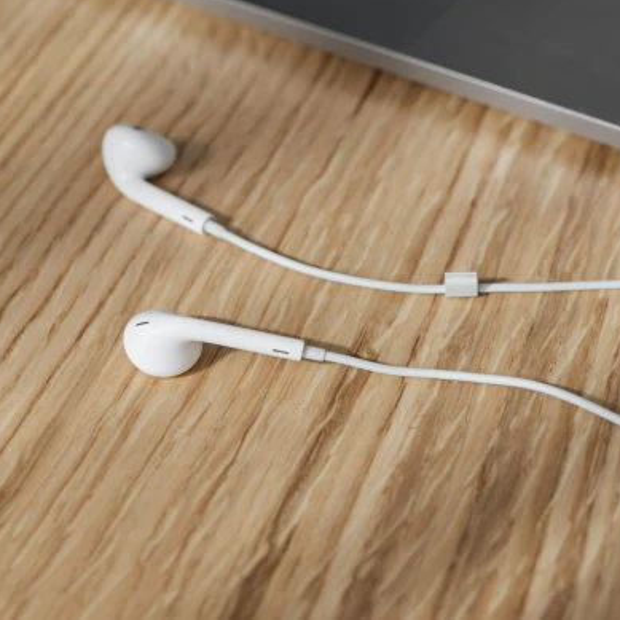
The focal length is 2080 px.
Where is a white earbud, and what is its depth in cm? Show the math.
Location: (188, 338)
Endpoints: (125, 341), (319, 349)
Span in pixels = √((319 − 125)² + (349 − 341)²) = 194 px
Real span ≈ 3.9 cm
Depth = focal length × real span ÷ span in pixels = 2080 × 3.9 ÷ 194 = 41.8 cm
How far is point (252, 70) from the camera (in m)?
0.494
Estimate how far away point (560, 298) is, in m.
0.433
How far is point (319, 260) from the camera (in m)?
0.444
